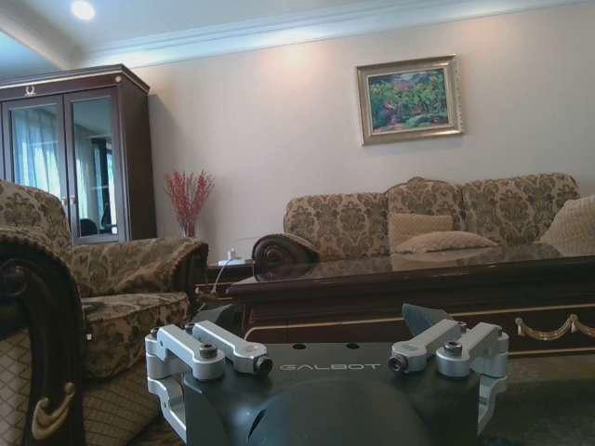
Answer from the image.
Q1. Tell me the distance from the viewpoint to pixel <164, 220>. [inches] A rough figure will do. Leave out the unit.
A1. 127

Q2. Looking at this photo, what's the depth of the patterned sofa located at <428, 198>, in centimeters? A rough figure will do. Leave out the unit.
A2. 271

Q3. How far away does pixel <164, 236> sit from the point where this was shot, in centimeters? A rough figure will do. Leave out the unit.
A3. 320

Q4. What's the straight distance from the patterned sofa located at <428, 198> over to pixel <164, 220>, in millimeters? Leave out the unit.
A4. 2210

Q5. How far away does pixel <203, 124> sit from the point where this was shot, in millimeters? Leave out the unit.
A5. 3238

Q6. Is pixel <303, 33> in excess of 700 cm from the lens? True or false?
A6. false

